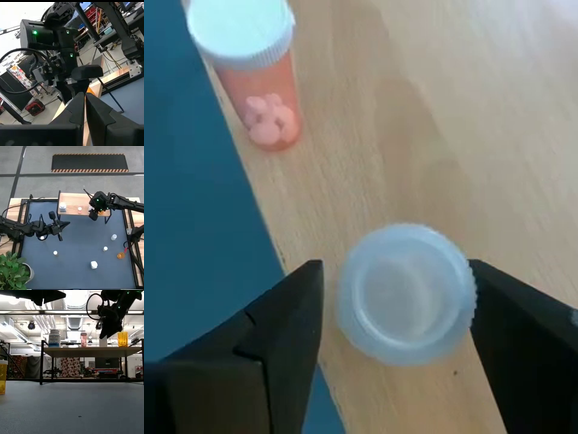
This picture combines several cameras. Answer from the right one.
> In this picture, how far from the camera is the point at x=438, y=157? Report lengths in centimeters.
15.8cm
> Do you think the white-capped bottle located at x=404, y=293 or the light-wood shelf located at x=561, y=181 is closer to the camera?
the white-capped bottle
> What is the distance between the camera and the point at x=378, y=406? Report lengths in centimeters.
13.3cm
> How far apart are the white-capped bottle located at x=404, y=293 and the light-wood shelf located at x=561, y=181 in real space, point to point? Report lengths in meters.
0.102m
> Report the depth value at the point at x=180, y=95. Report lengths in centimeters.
32.6cm
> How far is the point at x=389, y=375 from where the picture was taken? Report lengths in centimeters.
13.6cm
